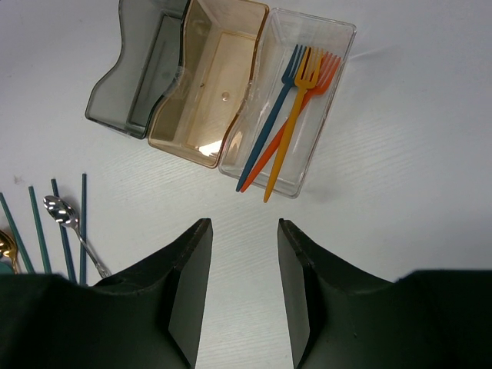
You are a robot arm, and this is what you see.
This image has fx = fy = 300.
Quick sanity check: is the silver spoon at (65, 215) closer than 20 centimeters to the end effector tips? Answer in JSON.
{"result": false}
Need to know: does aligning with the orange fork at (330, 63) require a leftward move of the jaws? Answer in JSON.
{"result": false}
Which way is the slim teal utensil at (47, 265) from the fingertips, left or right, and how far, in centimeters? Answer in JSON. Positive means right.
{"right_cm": -27.6}
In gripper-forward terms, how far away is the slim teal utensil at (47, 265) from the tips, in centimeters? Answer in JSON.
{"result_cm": 10.5}
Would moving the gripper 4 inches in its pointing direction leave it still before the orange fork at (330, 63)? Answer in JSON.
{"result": true}
